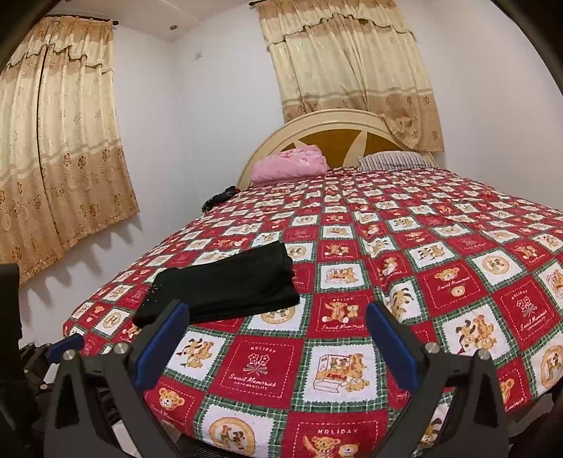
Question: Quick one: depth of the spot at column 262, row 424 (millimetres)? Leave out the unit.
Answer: 150

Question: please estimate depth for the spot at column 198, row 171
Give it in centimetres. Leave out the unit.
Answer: 214.3

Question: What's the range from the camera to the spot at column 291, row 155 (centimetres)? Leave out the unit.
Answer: 157.8

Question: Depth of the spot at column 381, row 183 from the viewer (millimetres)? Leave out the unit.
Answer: 940

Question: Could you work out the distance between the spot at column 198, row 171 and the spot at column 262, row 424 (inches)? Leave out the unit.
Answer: 92.0

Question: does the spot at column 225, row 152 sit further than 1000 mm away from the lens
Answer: Yes.

